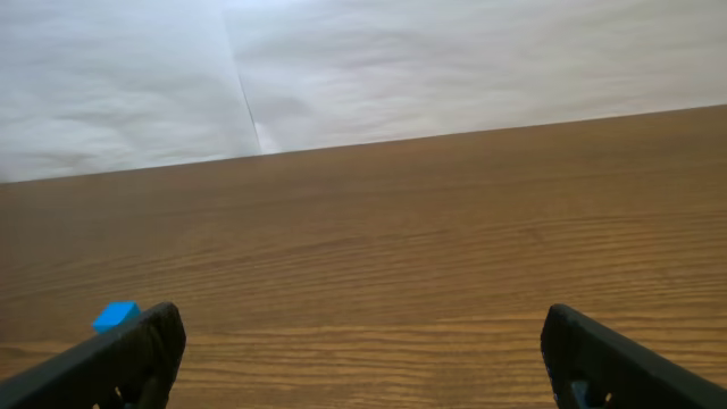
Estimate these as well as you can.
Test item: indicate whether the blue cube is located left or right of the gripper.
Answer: Left
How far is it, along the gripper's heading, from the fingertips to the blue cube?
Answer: Roughly 17.3 centimetres
